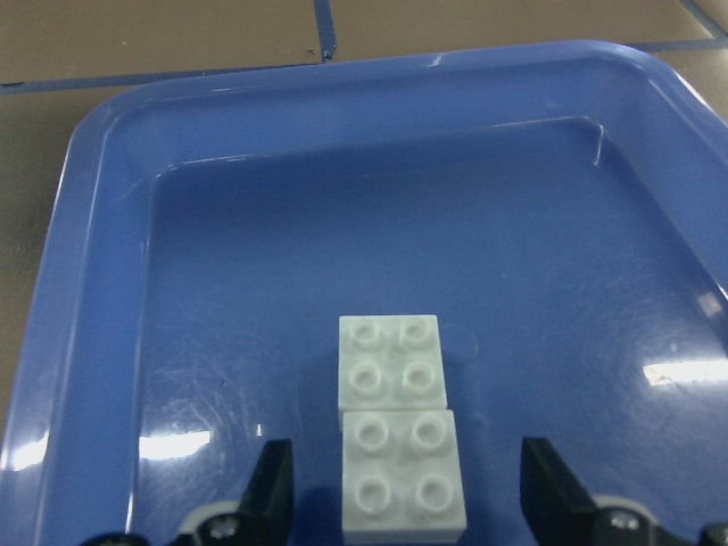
Seen from the wrist camera, the block @ column 400, row 469 is offset from the fingertips by 2 mm to the left.
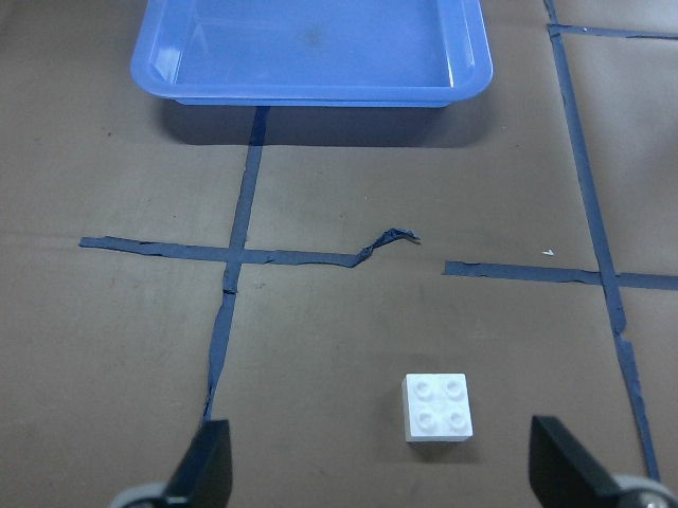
Seen from the wrist camera, the block @ column 436, row 407 is offset from the fingertips by 36 mm to the right.
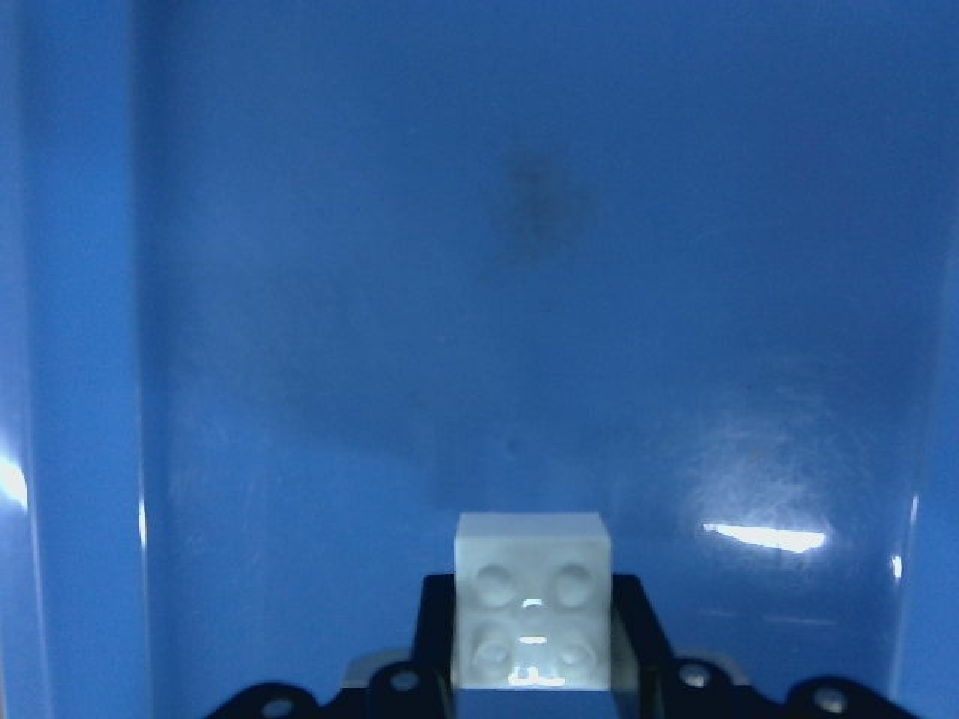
Seen from the wrist camera, the block @ column 534, row 572 is offset from the fingertips by 2 mm to the left.
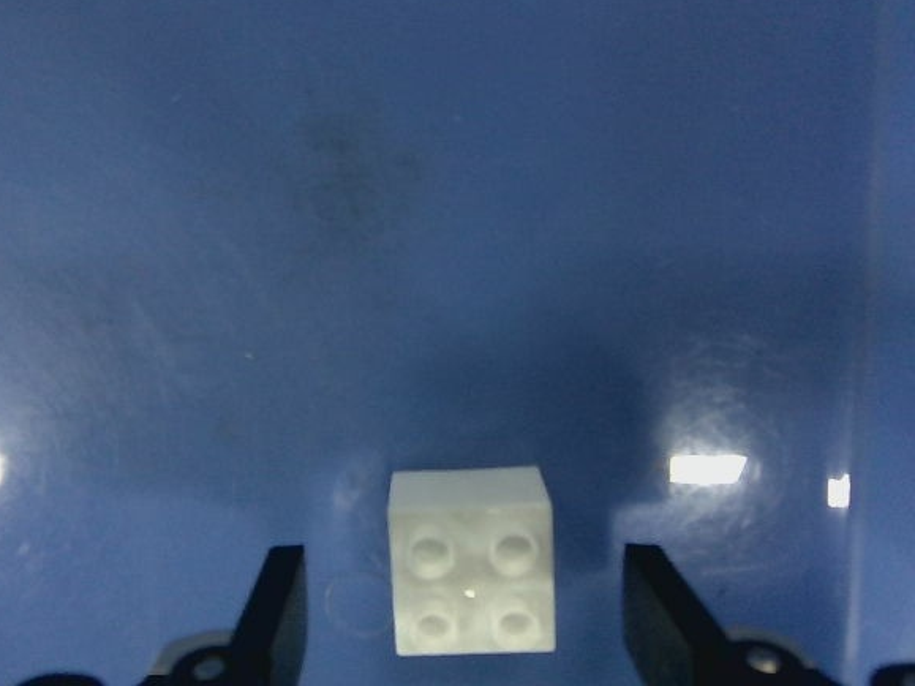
Seen from the wrist camera, the block @ column 470, row 531 is offset from the fingertips by 1 mm to the left.
